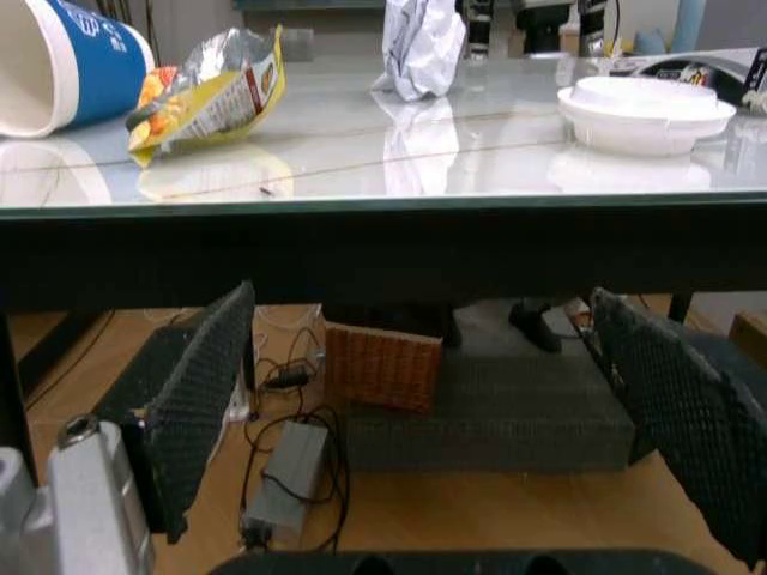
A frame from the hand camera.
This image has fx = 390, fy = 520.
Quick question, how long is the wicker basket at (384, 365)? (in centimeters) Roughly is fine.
Roughly 29 centimeters.
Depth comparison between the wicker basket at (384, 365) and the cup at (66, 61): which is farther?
The wicker basket.
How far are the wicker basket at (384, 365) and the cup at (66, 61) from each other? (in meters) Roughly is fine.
Roughly 0.82 meters.
